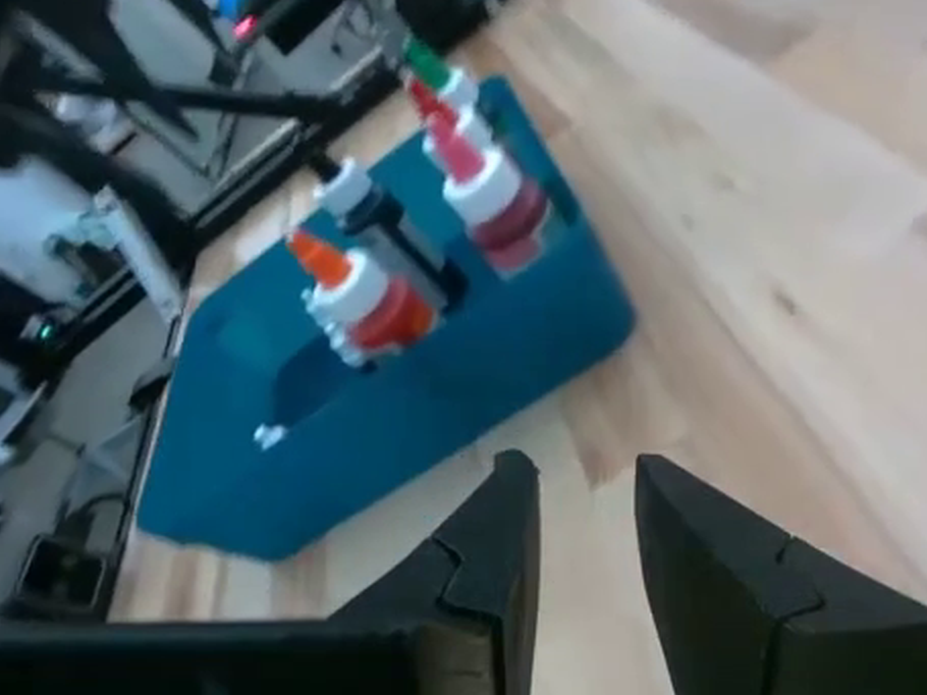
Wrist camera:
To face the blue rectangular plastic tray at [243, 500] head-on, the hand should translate 13.6 cm to the left and 10.4 cm down.
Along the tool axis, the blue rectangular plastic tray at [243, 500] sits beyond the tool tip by 15.9 cm.
